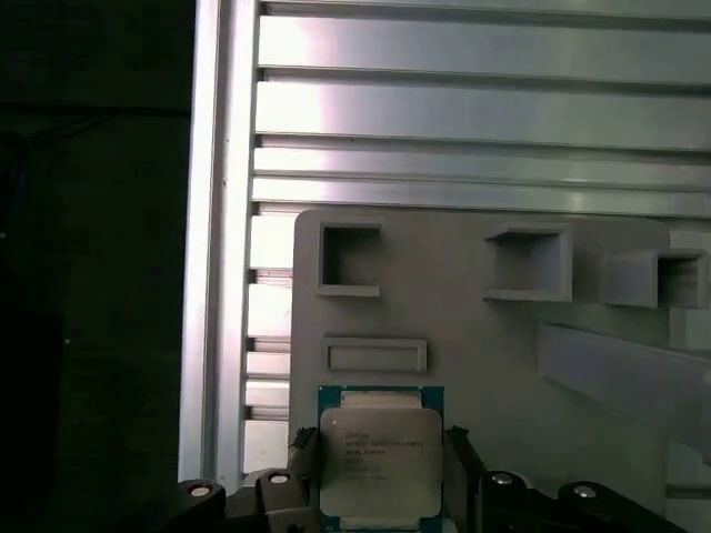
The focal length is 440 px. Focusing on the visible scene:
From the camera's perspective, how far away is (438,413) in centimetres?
15.7

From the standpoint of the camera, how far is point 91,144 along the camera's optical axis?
109.8cm

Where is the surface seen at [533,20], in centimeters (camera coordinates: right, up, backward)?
(10.7, 15.1, -26.0)

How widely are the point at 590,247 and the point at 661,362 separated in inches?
4.53

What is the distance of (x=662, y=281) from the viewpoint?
23.6 cm

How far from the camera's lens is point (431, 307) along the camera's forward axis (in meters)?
0.252

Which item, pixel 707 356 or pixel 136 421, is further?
pixel 136 421

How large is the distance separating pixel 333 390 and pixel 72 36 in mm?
1346

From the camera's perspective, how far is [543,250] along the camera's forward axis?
233 mm

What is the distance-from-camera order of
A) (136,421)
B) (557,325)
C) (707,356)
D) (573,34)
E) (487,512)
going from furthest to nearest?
(136,421) > (573,34) > (557,325) > (707,356) > (487,512)

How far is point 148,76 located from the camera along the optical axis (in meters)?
1.098

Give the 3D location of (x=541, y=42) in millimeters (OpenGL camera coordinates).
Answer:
(111, 137, -259)

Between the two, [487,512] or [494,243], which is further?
[494,243]

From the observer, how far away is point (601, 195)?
259 mm

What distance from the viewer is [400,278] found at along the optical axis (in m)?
0.252

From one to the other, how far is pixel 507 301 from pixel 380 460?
0.443 ft

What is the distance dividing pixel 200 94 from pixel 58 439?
1.171 metres
